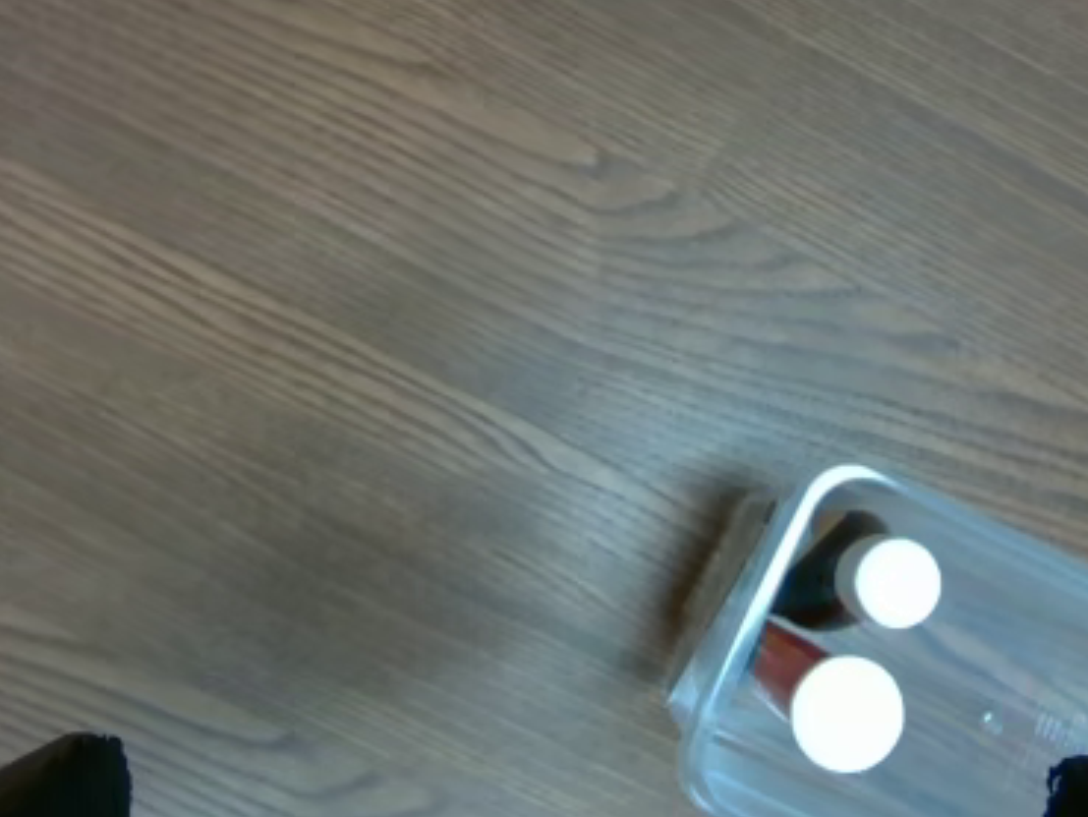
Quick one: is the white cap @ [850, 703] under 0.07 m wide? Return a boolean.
true
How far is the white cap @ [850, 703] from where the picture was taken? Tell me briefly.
The white cap @ [850, 703] sits 28.4 cm from the camera.
